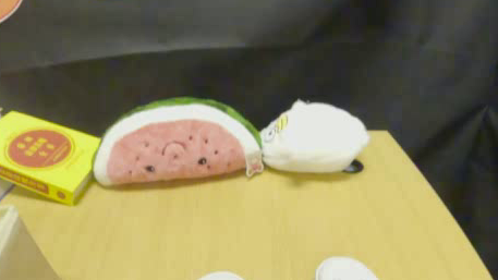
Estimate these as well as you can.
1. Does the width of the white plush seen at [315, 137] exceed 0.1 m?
yes
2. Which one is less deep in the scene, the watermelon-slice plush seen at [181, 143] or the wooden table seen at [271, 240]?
the wooden table
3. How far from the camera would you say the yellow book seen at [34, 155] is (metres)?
0.591 m
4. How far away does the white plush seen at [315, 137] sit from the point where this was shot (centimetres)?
59.5 cm
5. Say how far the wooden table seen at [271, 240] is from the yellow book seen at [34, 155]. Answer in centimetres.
47.3 cm
